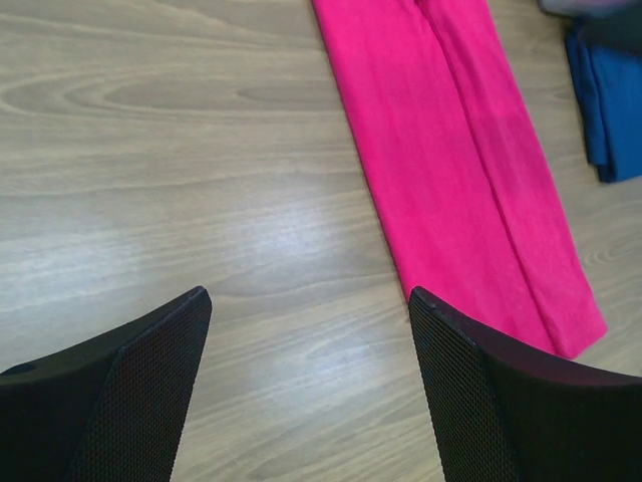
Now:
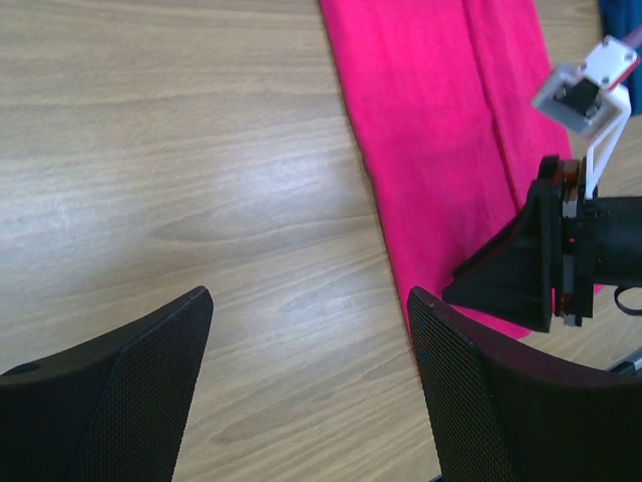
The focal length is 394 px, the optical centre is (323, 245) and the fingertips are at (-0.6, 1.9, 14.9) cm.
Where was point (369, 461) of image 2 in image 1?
out of view
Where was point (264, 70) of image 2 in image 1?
[296, 155]
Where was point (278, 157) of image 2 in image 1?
[307, 225]
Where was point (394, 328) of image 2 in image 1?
[409, 375]
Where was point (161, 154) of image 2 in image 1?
[213, 224]
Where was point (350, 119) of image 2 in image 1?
[370, 192]
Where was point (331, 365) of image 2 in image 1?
[353, 408]
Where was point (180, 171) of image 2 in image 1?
[227, 238]
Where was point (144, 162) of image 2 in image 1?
[200, 231]
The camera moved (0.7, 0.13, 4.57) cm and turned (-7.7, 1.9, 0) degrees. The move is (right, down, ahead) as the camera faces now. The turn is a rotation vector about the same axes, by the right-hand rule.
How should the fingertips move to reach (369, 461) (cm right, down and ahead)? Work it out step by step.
Match in image 1: out of view, so can't triangulate
Depth by eye ≈ 30.3 cm
Right of the camera = (x - centre x) × depth / focal length = (369 - 323) × 30.3 / 394 = 3.5 cm
Down from the camera = (y - centre y) × depth / focal length = (461 - 245) × 30.3 / 394 = 16.6 cm
Offset = (right, down, depth) - fingertips = (3.5, 16.6, 30.3) - (-0.6, 1.9, 14.9) = (4.1, 14.7, 15.4) cm
Between the fingers? no
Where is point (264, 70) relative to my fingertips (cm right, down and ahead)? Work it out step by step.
Match in image 1: (296, 155)
Lens distortion: small
With the camera's turn undone = (296, 155) rotated by (7.7, -1.9, 0) degrees = (281, 97)
Shift in y = 97 - 70 = 27 px
Pixels from centre = 97 - 245 = -148 px
Depth = (focal length × move down - pixels from centre × move ahead) / shift = (394 × 0.13 - (-148) × 4.57) / 27 = (51.22 - (-676.36)) / 27 = 727.58 / 27 = 26.9 cm
Right of the camera = (x - centre x) × depth / focal length = (264 - 323) × 26.9 / 394 = -4.0 cm
Down from the camera = (y - centre y) × depth / focal length = (70 - 245) × 26.9 / 394 = -11.9 cm
Offset = (right, down, depth) - fingertips = (-4.0, -11.9, 26.9) - (-0.6, 1.9, 14.9) = (-3.4, -13.8, 12.0) cm
Between the fingers? no
